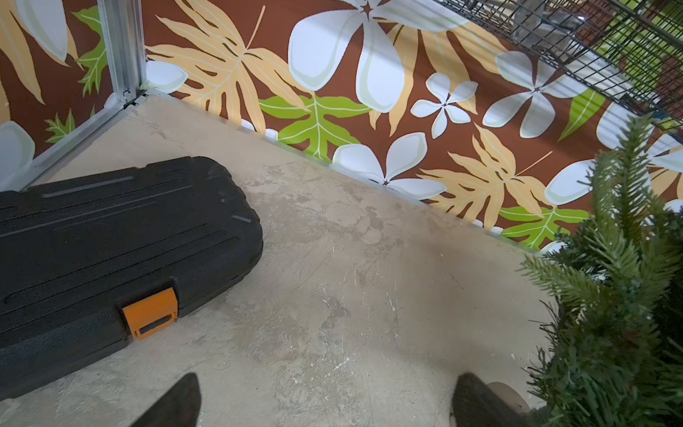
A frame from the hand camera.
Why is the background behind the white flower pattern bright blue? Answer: The background behind the white flower pattern is brown, not bright blue.
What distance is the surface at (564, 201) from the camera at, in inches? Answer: 22.5 in.
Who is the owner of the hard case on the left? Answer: The photo does not show who owns the case, so this cannot be determined.
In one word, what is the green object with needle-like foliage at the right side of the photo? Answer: Plant
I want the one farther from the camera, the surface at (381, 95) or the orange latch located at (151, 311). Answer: The surface at (381, 95).
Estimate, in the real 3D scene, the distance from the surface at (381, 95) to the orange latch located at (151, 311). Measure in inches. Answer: 16.3 in.
